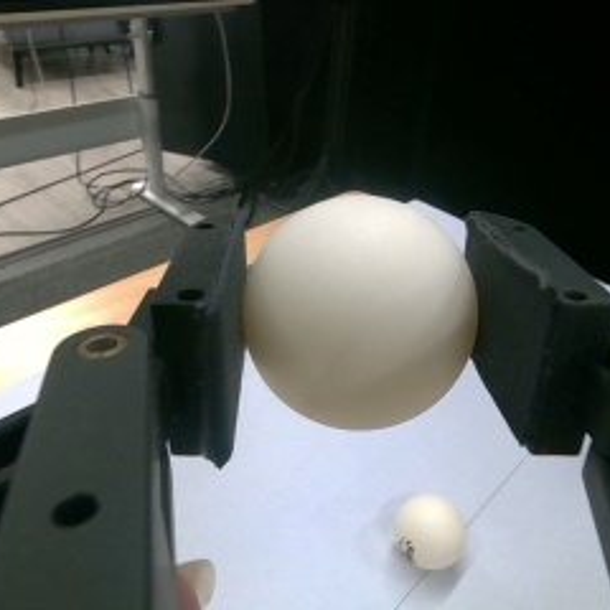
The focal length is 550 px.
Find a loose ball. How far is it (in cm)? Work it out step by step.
Position in the image: (430, 532)
Edges: (429, 494), (429, 570)
Span in pixels = 570 - 494 = 76 px
Actual span ≈ 3.9 cm
Depth = focal length × actual span / span in pixels = 550 × 3.9 / 76 = 28.2 cm
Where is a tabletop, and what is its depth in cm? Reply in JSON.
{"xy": [316, 507], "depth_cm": 34.4}
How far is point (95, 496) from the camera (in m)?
0.05
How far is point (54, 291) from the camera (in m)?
1.65
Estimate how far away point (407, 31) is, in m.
1.47
